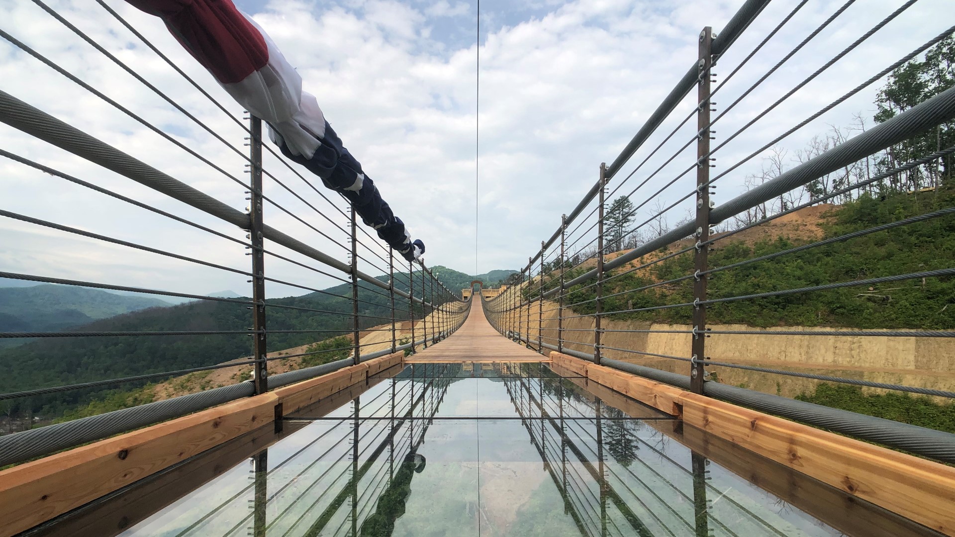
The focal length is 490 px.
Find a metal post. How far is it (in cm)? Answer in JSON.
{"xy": [701, 215], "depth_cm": 173.6}
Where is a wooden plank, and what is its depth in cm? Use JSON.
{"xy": [610, 395], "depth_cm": 222.3}
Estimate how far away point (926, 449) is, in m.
1.018
